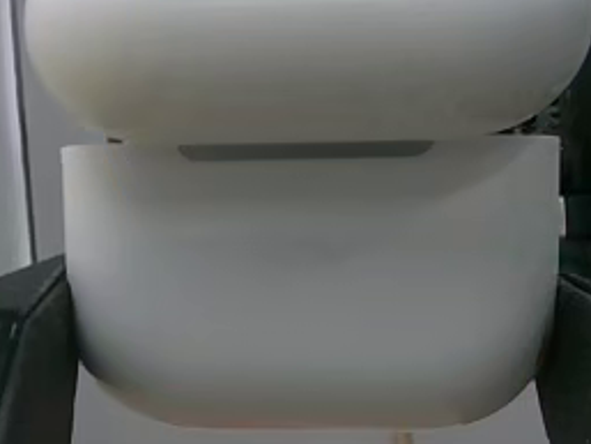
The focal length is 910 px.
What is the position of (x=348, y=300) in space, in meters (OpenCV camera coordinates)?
(0.005, 0.008, 0.090)

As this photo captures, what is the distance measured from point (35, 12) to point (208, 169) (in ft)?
0.072

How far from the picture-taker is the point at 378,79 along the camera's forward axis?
78mm

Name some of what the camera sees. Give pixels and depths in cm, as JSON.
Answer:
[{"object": "case", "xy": [306, 240], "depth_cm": 9.0}]

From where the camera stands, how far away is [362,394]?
0.299ft

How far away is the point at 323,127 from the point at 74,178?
2.7 centimetres

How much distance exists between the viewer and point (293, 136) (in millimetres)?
84

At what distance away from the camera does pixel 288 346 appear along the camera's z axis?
0.298ft

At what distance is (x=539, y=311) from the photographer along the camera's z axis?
0.299 feet

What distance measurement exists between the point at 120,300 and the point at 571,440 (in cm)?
4.7

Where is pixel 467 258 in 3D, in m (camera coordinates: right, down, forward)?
(0.016, 0.004, 0.089)

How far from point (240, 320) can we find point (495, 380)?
0.026 m

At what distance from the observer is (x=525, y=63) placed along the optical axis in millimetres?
78

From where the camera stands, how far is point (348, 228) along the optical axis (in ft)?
0.293

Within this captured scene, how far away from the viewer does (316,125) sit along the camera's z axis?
82 millimetres
